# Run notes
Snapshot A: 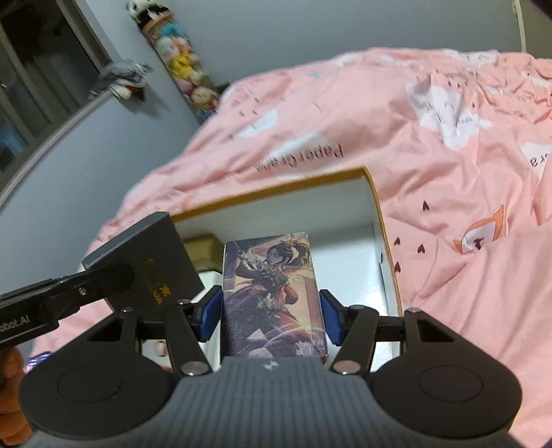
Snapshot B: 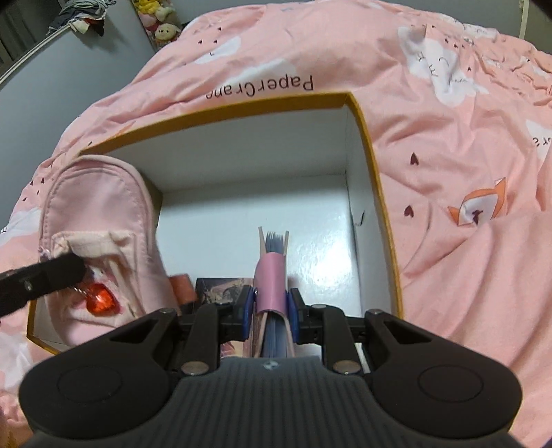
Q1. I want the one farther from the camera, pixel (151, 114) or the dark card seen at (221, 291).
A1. pixel (151, 114)

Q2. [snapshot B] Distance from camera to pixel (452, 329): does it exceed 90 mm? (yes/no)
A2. yes

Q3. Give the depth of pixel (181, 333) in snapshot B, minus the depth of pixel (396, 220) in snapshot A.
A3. -256 mm

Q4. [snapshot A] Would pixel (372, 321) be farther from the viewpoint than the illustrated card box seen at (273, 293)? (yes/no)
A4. no

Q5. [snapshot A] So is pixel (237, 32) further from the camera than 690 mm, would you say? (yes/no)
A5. yes

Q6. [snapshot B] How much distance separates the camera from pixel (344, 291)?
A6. approx. 229 mm

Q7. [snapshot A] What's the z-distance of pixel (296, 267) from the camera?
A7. approx. 146 mm

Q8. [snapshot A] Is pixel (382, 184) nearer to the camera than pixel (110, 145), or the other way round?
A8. pixel (382, 184)

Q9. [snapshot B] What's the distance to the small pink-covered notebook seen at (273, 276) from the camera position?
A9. approx. 144 mm

